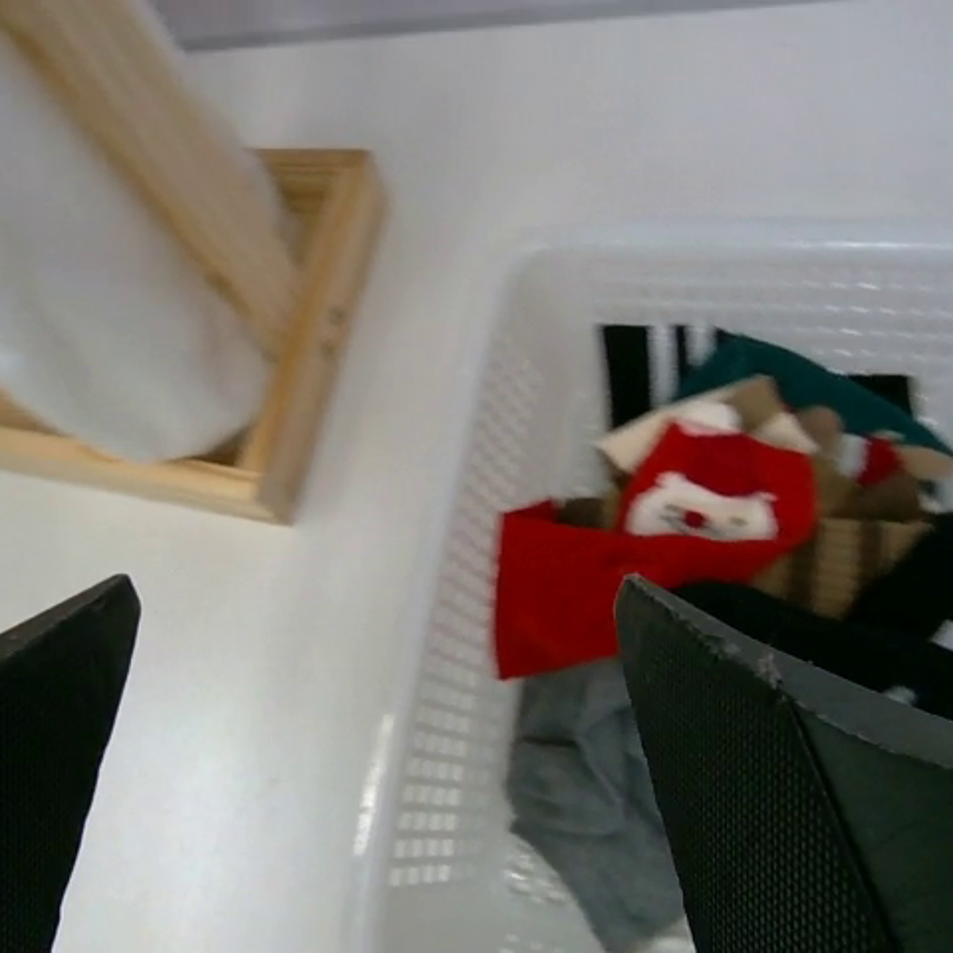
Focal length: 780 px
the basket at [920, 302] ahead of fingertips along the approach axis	19.4cm
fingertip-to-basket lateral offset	23.4cm right
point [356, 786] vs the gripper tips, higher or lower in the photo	lower
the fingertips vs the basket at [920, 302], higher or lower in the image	lower
